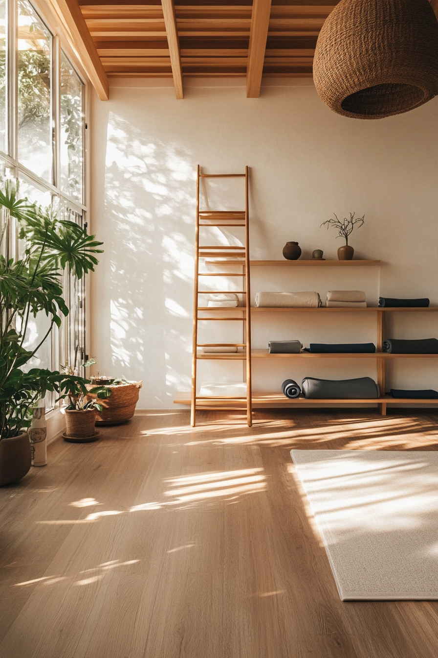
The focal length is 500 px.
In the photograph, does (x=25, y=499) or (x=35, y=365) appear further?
(x=35, y=365)

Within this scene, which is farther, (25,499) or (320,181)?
(320,181)

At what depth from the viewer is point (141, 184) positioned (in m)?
5.45

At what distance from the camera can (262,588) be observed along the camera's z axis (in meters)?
2.02

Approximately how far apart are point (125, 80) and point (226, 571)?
16.7 feet

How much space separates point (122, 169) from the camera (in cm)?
545

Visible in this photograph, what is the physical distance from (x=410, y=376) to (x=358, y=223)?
1789 mm

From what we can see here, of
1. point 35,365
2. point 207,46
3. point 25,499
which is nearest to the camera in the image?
point 25,499

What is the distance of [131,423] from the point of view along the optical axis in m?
4.89

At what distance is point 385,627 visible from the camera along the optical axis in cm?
177

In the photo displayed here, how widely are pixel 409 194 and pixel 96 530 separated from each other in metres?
4.69

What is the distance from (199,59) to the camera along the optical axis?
5.11 m

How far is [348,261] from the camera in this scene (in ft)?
17.0

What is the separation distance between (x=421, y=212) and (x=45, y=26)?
13.4 ft

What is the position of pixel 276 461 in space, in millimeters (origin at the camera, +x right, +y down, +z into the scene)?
(427, 983, 3680)

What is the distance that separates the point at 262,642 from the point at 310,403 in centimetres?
373

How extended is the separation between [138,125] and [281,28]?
1.78 meters

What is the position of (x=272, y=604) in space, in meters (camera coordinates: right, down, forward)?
(0.20, 1.06, 1.91)

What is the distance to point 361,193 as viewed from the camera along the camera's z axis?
5426 millimetres

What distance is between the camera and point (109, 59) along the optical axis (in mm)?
5090

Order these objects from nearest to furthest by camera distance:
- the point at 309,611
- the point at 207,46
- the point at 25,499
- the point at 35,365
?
the point at 309,611, the point at 25,499, the point at 35,365, the point at 207,46

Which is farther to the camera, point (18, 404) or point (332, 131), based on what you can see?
point (332, 131)

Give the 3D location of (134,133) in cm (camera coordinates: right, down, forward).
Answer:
(-93, -214, 543)
